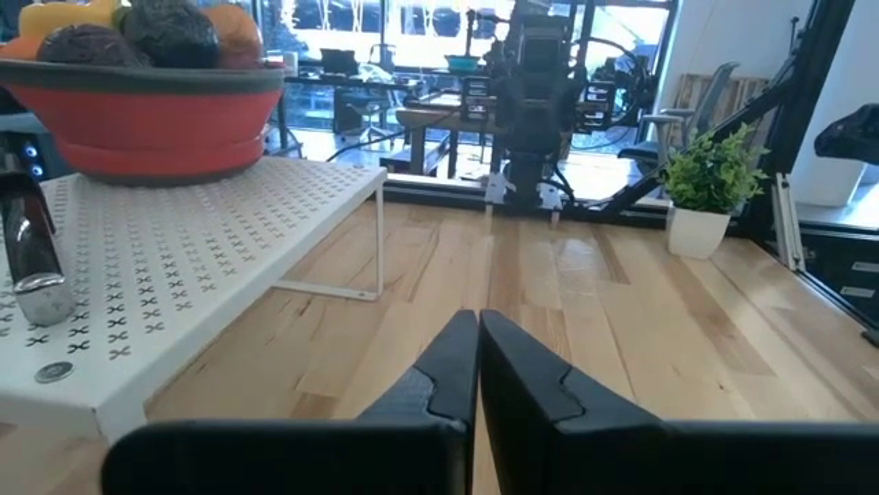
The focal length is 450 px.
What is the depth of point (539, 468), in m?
0.06
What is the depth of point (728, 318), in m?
0.47
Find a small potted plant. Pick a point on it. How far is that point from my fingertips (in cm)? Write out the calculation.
Where the fingertips would meet: at (483, 329), depth ~ 11.0 cm
Small potted plant: at (712, 180), depth ~ 56.2 cm
Ahead = object depth - fingertip depth = 56.2 - 11.0 = 45.2 cm
Right of the fingertips ~ 33.3 cm
Down from the fingertips ~ -10.9 cm
Total distance = sqrt(ahead**2 + right**2 + down**2) = sqrt(45.2**2 + 33.3**2 + (-10.9)**2) = 57.2 cm
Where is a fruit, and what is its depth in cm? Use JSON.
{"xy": [239, 36], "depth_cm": 36.1}
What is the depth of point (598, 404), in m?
0.06
